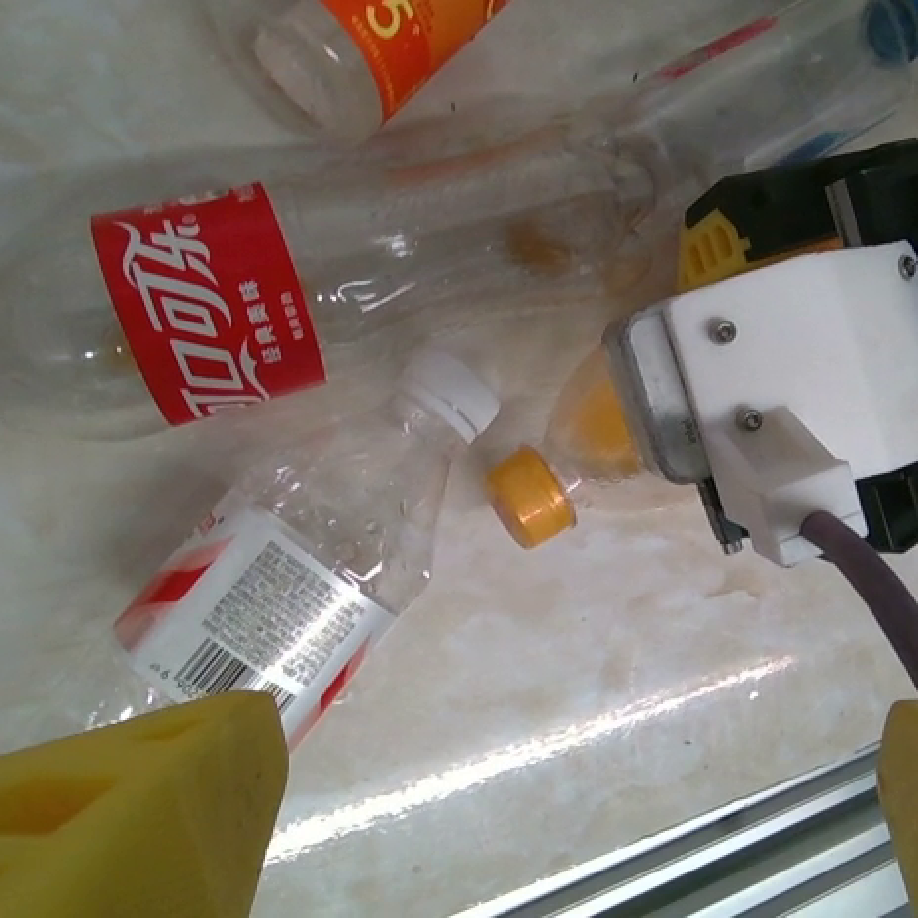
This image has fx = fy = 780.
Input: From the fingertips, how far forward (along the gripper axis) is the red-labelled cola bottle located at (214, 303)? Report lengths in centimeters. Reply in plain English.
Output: Measured along the approach axis, the fingertips are short of the red-labelled cola bottle located at (214, 303) by 12.9 centimeters.
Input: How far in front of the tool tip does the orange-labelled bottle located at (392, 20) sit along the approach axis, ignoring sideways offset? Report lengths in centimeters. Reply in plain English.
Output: Looking down the gripper's axis, the fingertips are behind the orange-labelled bottle located at (392, 20) by 18.7 centimeters.
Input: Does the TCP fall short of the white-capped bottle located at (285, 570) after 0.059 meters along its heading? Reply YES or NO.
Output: YES
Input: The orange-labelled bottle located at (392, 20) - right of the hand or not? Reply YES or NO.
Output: NO
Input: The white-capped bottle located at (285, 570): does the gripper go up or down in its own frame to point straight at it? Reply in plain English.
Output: In the tool frame, pointing straight at the white-capped bottle located at (285, 570) requires the gripper to move down.
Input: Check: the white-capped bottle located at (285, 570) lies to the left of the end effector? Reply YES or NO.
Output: YES
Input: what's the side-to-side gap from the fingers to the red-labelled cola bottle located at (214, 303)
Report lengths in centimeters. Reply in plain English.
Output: Compared with the fingertips, the red-labelled cola bottle located at (214, 303) sits off to the side by 9.7 centimeters to the left.
